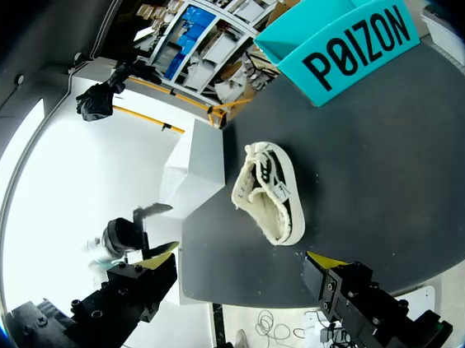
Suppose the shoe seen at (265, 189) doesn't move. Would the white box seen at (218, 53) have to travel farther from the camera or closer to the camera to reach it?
Closer
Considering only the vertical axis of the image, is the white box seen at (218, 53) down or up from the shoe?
Up
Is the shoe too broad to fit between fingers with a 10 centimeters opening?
Yep
